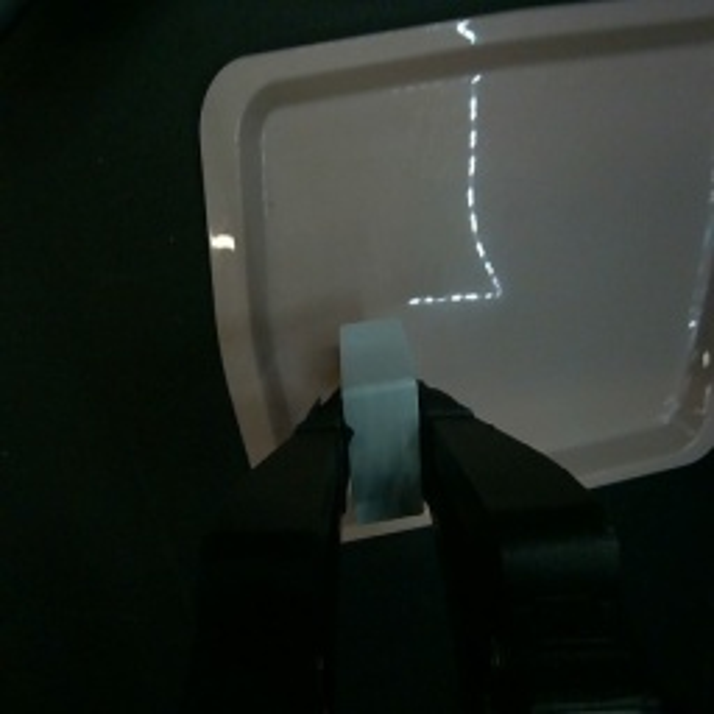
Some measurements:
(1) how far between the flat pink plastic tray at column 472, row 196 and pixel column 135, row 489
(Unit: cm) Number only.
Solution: 16.6
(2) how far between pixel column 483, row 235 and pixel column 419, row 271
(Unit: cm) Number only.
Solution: 2.8
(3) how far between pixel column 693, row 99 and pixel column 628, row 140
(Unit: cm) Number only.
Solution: 2.8
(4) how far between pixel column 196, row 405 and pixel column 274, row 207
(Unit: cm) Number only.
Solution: 6.9
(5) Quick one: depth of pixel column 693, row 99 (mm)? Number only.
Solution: 173
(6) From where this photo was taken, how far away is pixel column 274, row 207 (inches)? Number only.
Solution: 6.3
